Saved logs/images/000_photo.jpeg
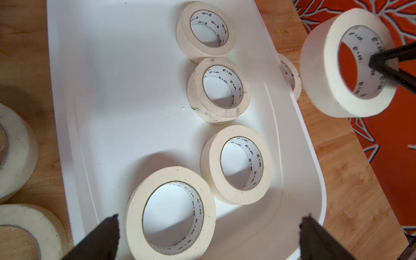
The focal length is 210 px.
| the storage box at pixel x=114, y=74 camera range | 32.3 cm. |
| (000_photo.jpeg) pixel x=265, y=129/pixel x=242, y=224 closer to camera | Pixel x=242, y=224. |
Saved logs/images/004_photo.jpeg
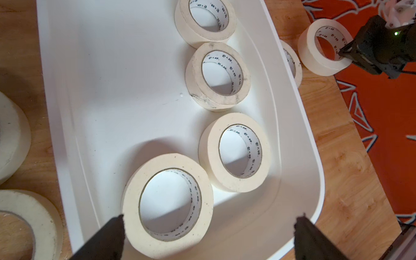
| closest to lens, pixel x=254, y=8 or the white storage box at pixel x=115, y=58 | The white storage box at pixel x=115, y=58. |
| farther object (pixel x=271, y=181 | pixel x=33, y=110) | Pixel x=271, y=181. |
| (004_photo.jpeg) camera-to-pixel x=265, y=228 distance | 30.9 cm. |
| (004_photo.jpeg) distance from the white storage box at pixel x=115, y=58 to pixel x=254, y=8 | 26.2 cm. |
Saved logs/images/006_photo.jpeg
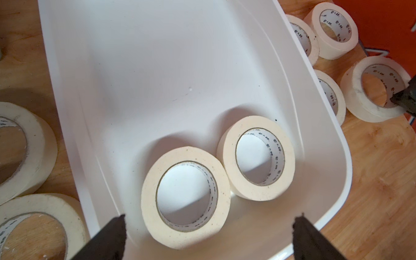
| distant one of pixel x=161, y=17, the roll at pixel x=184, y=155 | Pixel x=161, y=17. |
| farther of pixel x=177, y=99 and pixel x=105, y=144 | Pixel x=177, y=99. |
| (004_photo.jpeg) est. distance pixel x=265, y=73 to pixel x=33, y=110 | 35.9 cm. |
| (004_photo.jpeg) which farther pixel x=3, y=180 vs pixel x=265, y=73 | Pixel x=265, y=73. |
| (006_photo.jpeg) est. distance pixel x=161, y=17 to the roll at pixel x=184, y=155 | 24.5 cm. |
